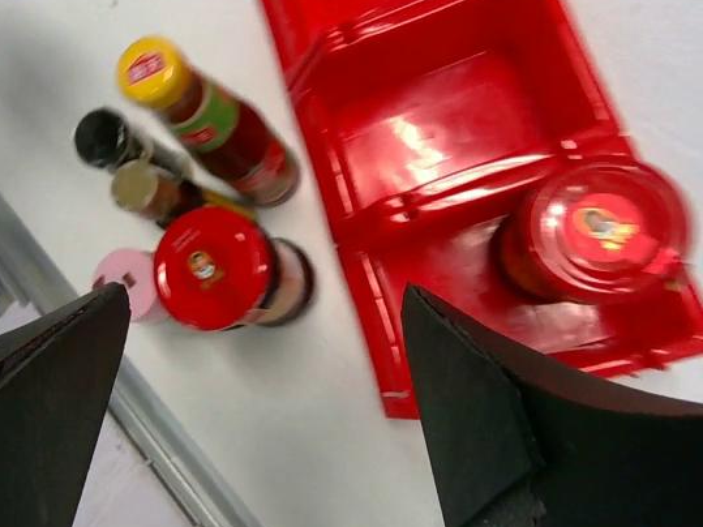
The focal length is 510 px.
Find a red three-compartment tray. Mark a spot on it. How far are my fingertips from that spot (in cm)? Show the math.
Where the fingertips would meet: pixel (264, 296), depth: about 14.9 cm
Red three-compartment tray: pixel (446, 91), depth: about 38.2 cm
Forward = object depth - fingertip depth = 38.2 - 14.9 = 23.3 cm
Right of the fingertips: about 12.7 cm
Down from the fingertips: about -12.8 cm
Straight-line distance = sqrt(forward^2 + right^2 + down^2) = sqrt(23.3^2 + 12.7^2 + (-12.8)^2) = 29.5 cm
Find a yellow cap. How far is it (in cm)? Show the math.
Location: (153, 72)
Edges: (127, 48), (178, 98)
Apparent size = sqrt((178 - 127)^2 + (98 - 48)^2) = 71 px
Real size: about 3.4 cm
Depth = focal length * real size / apparent size = 510 * 3.4 / 71 = 24.4 cm
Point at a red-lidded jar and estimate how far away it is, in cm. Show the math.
Location: (600, 235)
Edges: (594, 158), (594, 303)
Apparent size = 303 - 158 = 145 px
Real size: about 6.4 cm
Depth = focal length * real size / apparent size = 510 * 6.4 / 145 = 22.5 cm
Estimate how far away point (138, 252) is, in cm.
31.5
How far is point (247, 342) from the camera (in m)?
0.399
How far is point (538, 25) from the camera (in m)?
0.314
